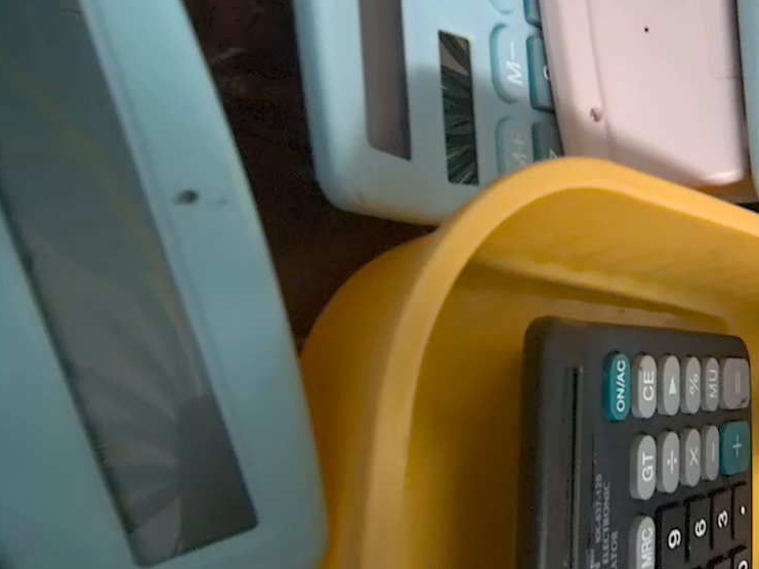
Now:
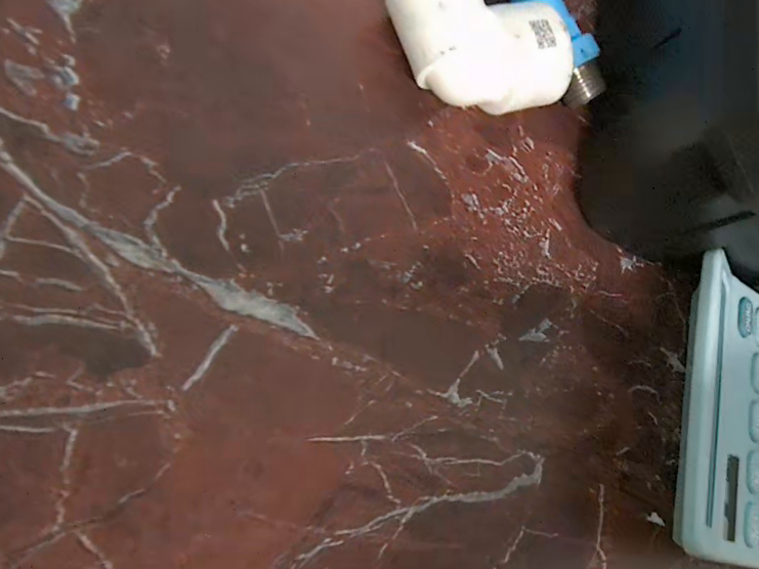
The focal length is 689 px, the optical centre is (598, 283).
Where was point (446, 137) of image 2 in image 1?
out of view
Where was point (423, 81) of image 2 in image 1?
out of view
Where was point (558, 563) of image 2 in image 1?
hidden
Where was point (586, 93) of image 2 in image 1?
out of view
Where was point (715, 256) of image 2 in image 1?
out of view
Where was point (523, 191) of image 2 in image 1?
out of view
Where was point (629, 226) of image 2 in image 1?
out of view
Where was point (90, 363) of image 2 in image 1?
out of view
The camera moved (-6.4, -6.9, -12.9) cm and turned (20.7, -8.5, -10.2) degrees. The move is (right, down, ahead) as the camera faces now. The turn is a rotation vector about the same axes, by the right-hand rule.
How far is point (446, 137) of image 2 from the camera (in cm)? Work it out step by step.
In image 1: out of view, so can't triangulate
Estimated depth ≈ 26.8 cm
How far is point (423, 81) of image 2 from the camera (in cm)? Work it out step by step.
In image 1: out of view, so can't triangulate
Estimated depth ≈ 25.2 cm
